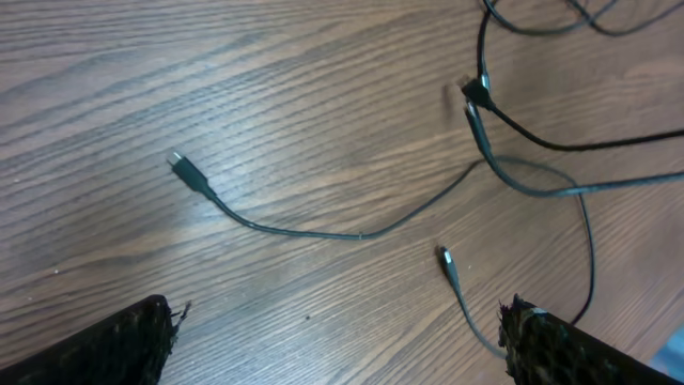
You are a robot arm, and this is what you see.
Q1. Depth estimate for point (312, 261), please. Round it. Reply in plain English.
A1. The camera is 29cm from point (312, 261).

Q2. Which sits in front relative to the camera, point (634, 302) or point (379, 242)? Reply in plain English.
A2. That would be point (379, 242).

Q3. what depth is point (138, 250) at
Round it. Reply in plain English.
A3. I'd estimate 23cm.

